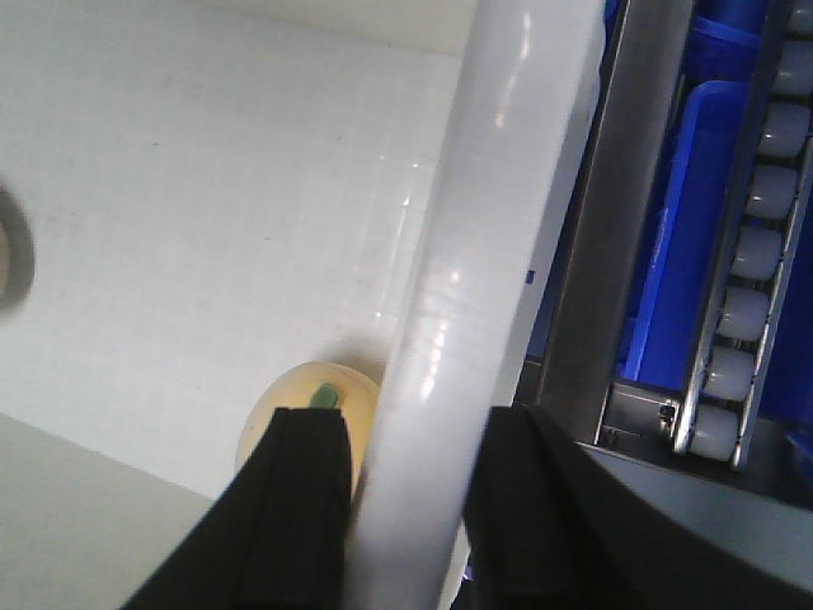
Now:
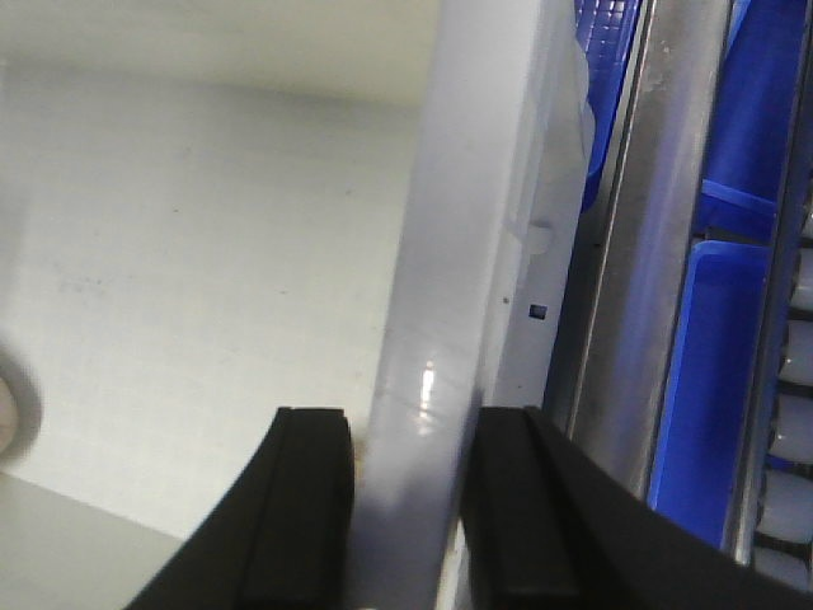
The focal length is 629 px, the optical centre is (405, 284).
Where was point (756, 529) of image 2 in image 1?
[729, 272]
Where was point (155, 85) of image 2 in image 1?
out of view
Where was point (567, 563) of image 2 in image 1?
on the gripper
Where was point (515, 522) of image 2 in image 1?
on the gripper
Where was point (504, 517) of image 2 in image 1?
on the gripper
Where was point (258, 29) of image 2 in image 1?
out of view
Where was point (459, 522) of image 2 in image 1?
on the gripper
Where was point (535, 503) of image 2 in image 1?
on the gripper
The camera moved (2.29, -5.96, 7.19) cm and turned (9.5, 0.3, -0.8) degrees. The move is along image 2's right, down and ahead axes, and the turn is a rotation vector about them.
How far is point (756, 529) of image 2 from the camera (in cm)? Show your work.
Match in image 1: (729, 272)
Lens distortion: small
With the camera's turn undone = (729, 272) rotated by (-9.5, -0.3, 0.8) degrees = (728, 381)
Shift in y = 381 − 529 = -148 px
Pixels from centre = 381 − 284 = 97 px
Depth = (focal length × move down − pixels from centre × move ahead) ÷ shift = (629 × (-5.96) − 97 × 7.19) ÷ (-148) = (-3748.84 − 697.43) ÷ (-148) = -4446.27 ÷ (-148) = 30.0 cm
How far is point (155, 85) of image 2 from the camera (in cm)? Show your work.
Match in image 1: out of view, so can't triangulate
Depth by eye ≈ 37.0 cm
